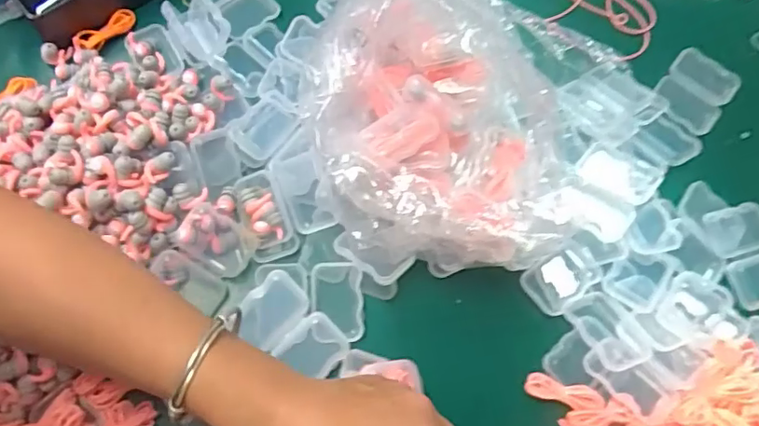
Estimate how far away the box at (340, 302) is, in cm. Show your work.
Opposite edges: (347, 262), (350, 342)
Physical size ≈ 5.8 cm
Apparent size = √((350 − 347)² + (342 − 262)²) = 80 px
Focal length ≈ 540 px
Distance from the camera = focal length × physical size / apparent size = 540 × 5.8 / 80 = 39.1 cm
